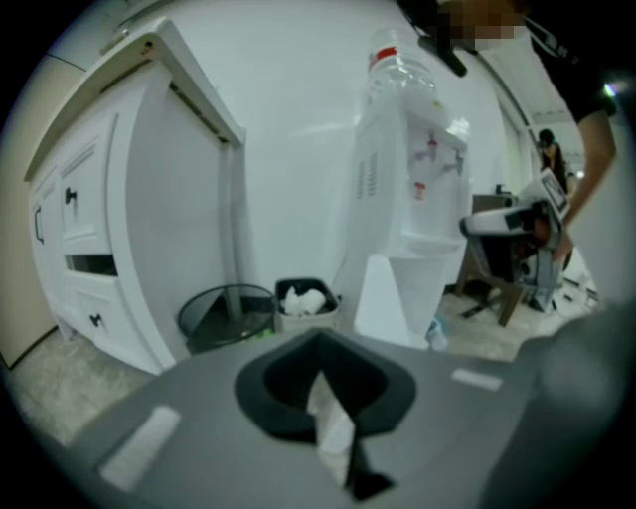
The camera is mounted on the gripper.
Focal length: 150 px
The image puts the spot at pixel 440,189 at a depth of 324 millimetres.
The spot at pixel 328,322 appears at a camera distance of 399 millimetres.
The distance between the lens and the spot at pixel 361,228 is 482 millimetres.
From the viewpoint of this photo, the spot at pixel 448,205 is 339 millimetres away.
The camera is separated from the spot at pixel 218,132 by 348 millimetres.
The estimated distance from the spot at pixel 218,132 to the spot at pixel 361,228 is 573 millimetres.
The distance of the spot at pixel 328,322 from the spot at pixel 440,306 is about 829 millimetres.
